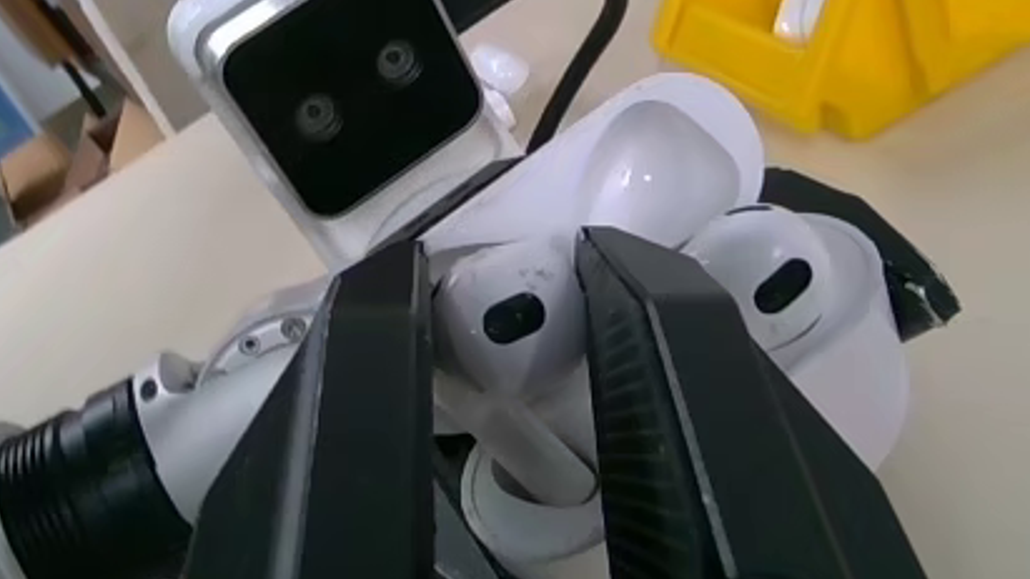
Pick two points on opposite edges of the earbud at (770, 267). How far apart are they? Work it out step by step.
True span: about 1.7 cm
Endpoints: (729, 214), (815, 325)
Apparent span = sqrt((815 - 729)^2 + (325 - 214)^2) = 140 px
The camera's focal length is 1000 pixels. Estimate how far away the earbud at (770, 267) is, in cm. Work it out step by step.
Distance = focal length * true span / apparent span = 1000 * 1.7 / 140 = 12.1 cm
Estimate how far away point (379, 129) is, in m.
0.177
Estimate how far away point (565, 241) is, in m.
0.108
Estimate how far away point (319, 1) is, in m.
0.169
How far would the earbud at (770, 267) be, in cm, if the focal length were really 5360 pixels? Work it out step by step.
Distance = focal length * true span / apparent span = 5360 * 1.7 / 140 = 65.1 cm
